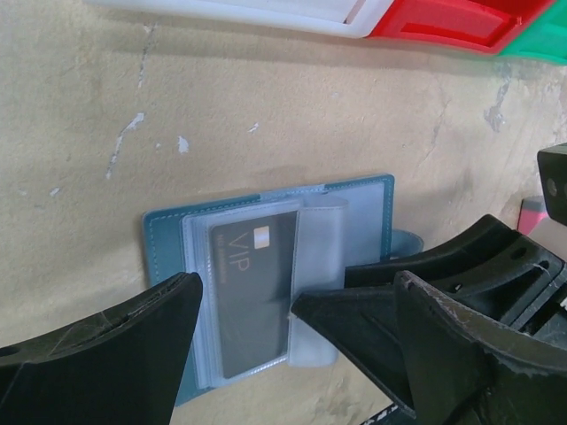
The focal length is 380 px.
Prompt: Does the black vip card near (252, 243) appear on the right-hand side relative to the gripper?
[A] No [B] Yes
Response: A

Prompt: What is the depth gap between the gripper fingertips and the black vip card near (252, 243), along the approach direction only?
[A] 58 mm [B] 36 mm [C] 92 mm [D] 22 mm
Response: B

